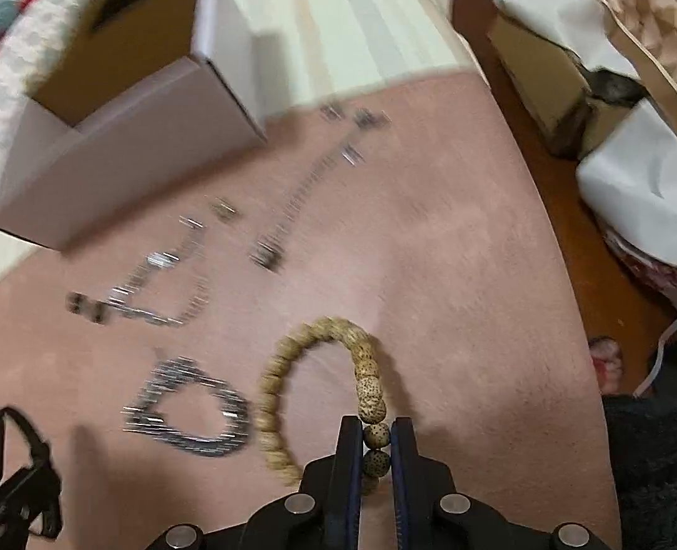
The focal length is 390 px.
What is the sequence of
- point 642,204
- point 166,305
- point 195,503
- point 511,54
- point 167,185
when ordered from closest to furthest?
point 195,503 → point 166,305 → point 167,185 → point 642,204 → point 511,54

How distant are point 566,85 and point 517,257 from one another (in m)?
0.50

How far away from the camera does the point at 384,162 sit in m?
0.18

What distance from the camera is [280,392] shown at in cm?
16.0

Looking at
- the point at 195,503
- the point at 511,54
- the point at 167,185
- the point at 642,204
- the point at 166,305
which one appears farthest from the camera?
the point at 511,54

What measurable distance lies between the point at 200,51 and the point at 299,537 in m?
0.18

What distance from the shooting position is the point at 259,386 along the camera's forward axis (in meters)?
0.16

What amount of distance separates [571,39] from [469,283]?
57.1cm

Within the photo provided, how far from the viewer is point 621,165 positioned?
0.45m

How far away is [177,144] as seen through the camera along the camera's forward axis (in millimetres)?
190

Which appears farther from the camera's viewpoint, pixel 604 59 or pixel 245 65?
pixel 604 59

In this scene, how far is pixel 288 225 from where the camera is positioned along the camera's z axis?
0.18 m

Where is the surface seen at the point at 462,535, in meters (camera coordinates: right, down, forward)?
(0.023, 0.049, 0.059)

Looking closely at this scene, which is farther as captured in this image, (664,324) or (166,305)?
(664,324)

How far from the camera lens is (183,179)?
8.25 inches

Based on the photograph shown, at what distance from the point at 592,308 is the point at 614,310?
4.3 cm

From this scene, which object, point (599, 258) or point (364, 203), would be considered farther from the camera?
point (599, 258)

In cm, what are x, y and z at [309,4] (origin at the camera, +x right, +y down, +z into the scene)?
(-2.7, -20.7, 23.9)

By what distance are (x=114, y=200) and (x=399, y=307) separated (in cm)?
18.9

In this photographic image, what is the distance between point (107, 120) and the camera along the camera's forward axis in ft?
0.51

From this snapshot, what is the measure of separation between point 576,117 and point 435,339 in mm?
544

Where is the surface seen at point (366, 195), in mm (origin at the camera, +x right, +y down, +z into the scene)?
(12, -37, 177)

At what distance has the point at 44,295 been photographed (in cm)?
22.1
